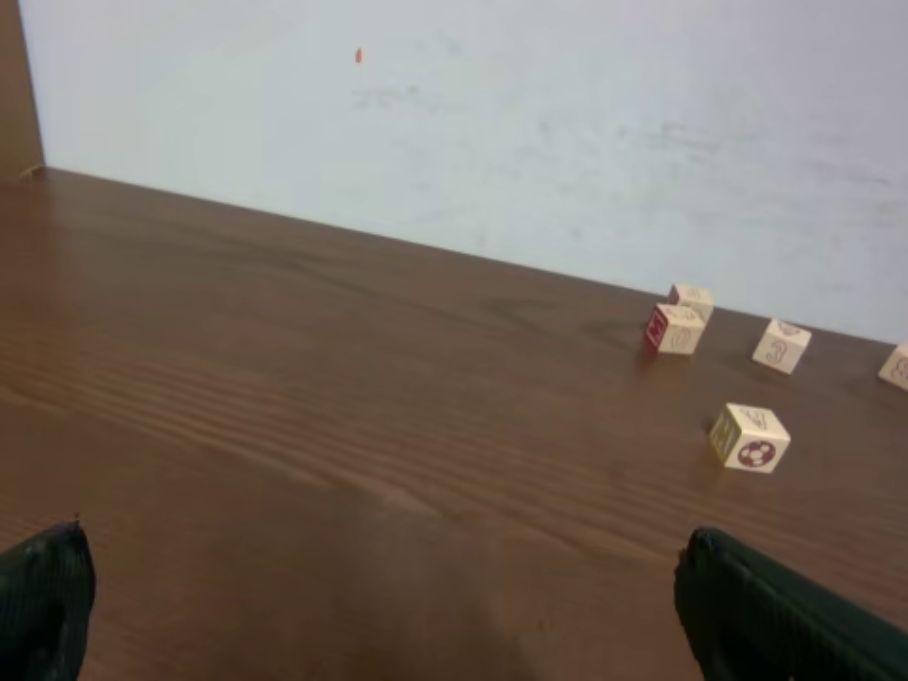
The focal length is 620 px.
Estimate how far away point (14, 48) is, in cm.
61.9
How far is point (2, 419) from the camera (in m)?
0.350
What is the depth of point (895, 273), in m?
0.534
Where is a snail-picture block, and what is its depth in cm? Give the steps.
Location: (750, 437)
Edges: (745, 467), (754, 408)
Span in the image = √((754 - 745)² + (467 - 408)²) = 60 px
True span ≈ 3.8 cm
Distance = focal length × true span / span in the image = 620 × 3.8 / 60 = 39.3 cm
